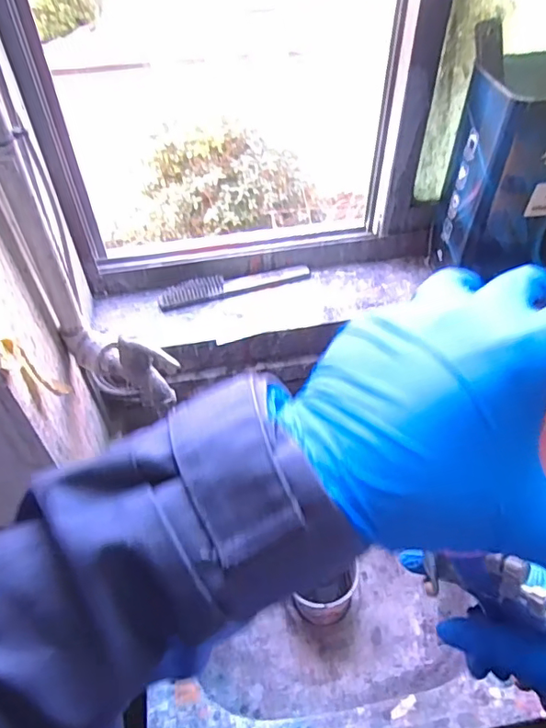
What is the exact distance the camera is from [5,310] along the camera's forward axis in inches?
15.02

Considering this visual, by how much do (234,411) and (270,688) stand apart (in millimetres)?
628

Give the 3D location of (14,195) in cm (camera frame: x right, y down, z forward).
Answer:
(-18.8, -12.3, 39.2)

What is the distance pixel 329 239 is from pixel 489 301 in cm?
53.9

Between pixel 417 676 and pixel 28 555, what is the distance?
2.101 ft

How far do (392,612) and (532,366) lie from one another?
654 mm

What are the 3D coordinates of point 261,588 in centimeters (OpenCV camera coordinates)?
(-0.4, 7.3, 17.4)

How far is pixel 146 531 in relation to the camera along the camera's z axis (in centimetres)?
16.7

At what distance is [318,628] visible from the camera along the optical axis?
0.721 meters

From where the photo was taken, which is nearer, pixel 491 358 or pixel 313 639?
pixel 491 358

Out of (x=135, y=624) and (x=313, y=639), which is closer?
(x=135, y=624)

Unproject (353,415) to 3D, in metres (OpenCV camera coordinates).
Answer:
(0.027, 0.017, 0.182)

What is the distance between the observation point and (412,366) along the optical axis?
188mm

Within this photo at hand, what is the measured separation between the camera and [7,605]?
0.603ft

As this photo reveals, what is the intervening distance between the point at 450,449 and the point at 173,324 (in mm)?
525

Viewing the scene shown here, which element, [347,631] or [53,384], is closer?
[53,384]

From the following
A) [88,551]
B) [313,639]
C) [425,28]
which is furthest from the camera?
[313,639]

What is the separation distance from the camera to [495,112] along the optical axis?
534 mm

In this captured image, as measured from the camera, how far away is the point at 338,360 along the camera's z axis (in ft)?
0.687

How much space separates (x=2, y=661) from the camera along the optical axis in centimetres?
17.8

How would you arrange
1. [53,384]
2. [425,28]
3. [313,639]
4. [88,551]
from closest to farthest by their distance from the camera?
[88,551] → [53,384] → [425,28] → [313,639]

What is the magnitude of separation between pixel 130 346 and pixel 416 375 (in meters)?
0.337

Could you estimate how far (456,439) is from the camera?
0.174 m
